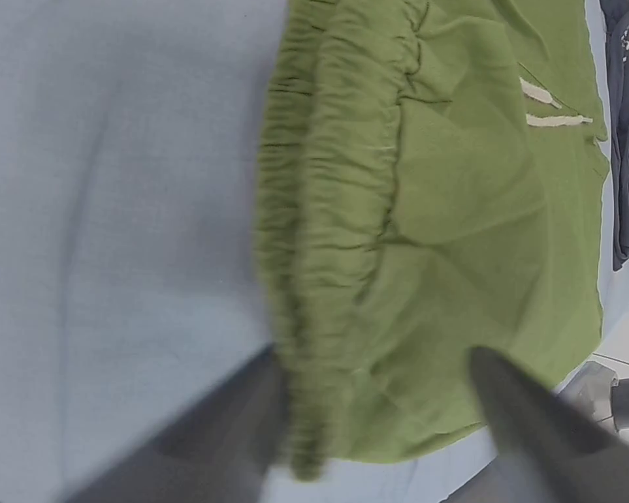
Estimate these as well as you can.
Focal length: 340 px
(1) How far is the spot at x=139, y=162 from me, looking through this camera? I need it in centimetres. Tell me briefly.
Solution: The range from the camera to the spot at x=139, y=162 is 8.4 cm.
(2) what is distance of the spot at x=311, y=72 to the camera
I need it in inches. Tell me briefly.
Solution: From the lens, the spot at x=311, y=72 is about 3.7 in away.
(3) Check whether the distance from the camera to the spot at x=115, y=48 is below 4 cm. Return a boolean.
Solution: False
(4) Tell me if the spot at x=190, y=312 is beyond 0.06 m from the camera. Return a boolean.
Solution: True
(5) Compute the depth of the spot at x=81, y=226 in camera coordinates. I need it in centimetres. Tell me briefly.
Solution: The depth of the spot at x=81, y=226 is 7.9 cm.
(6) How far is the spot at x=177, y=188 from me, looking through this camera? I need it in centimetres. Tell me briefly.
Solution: Measured from the camera, the spot at x=177, y=188 is 9.1 cm away.
